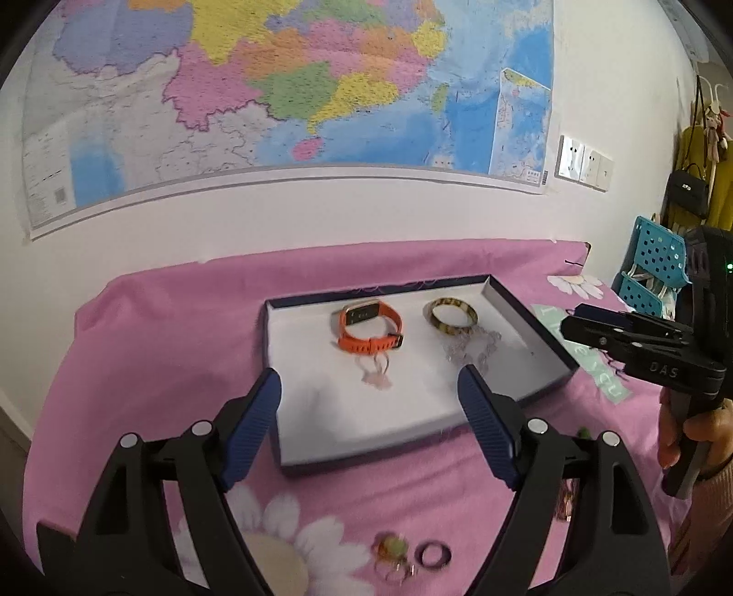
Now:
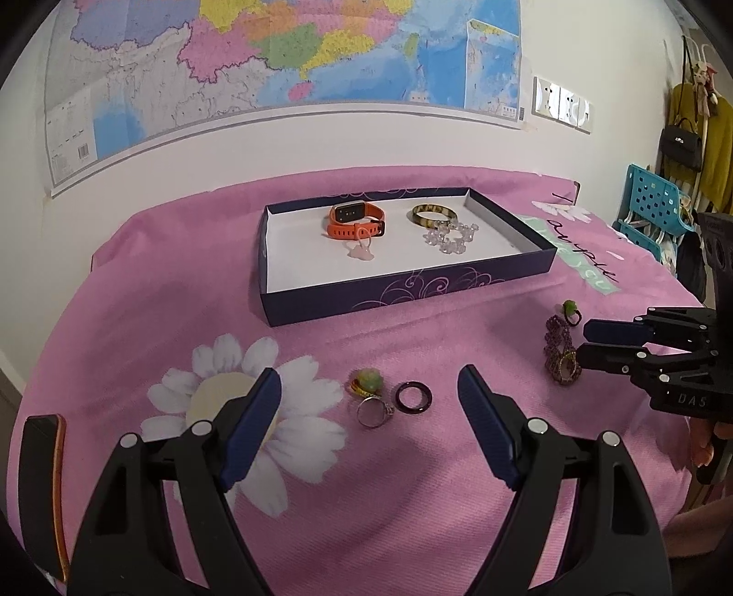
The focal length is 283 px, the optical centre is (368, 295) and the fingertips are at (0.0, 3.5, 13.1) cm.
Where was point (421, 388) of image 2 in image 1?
[441, 545]
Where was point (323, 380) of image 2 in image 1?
[350, 544]
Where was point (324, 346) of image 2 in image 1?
[347, 505]
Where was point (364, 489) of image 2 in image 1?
out of view
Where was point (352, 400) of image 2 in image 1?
[378, 561]
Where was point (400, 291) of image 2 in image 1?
[421, 439]
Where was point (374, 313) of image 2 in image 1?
[394, 465]
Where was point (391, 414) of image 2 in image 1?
[414, 572]
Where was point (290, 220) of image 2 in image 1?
[294, 318]
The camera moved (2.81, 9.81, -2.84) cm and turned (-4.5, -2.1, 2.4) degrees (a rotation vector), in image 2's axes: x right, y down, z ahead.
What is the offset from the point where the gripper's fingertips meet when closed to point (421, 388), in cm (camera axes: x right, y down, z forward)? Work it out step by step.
Same point in image 1: (441, 545)
Lens distortion: too large to triangulate
Estimated depth ≈ 16.7 cm
Right of the camera ≈ 3.3 cm
Down from the camera ≈ 5.7 cm
Offset = (right, down, depth) - fingertips = (3.3, 5.7, 16.7) - (0.0, 3.5, 13.1) = (3.3, 2.2, 3.6) cm
If I closed now, would that point be between the fingertips? no
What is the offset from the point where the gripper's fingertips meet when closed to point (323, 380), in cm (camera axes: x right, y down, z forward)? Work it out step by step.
Same point in image 1: (350, 544)
Lens distortion: too large to triangulate
Estimated depth ≈ 17.3 cm
Right of the camera ≈ -2.9 cm
Down from the camera ≈ 5.4 cm
Offset = (right, down, depth) - fingertips = (-2.9, 5.4, 17.3) - (0.0, 3.5, 13.1) = (-2.9, 1.9, 4.2) cm
If I closed now, would that point be between the fingertips? no
